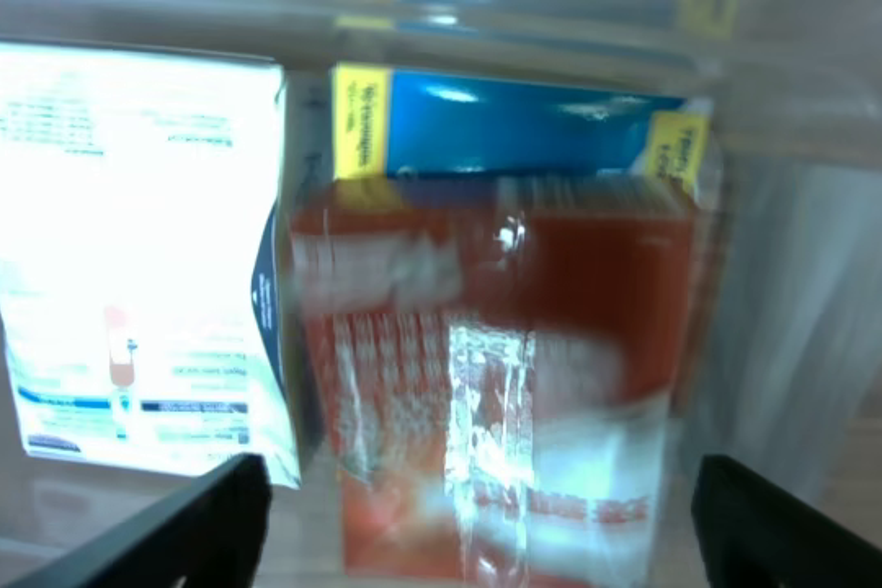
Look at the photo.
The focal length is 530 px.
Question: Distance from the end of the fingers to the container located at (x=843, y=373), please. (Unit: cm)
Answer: 12.8 cm

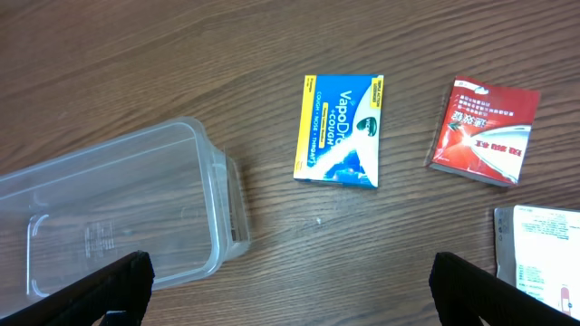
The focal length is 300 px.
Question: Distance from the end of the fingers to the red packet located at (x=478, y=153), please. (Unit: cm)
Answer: 23.7 cm

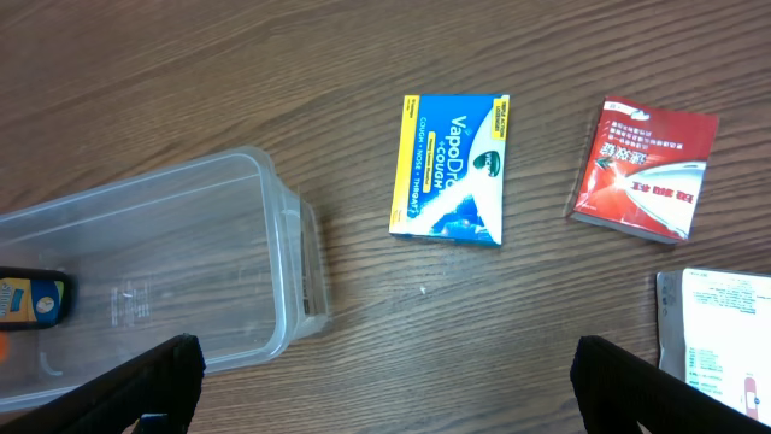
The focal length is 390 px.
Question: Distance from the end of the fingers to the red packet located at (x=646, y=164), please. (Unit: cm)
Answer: 25.0 cm

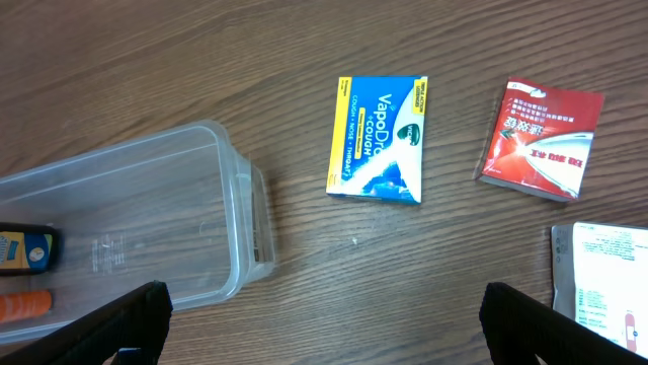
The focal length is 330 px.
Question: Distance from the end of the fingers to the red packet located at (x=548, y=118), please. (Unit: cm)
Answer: 25.9 cm

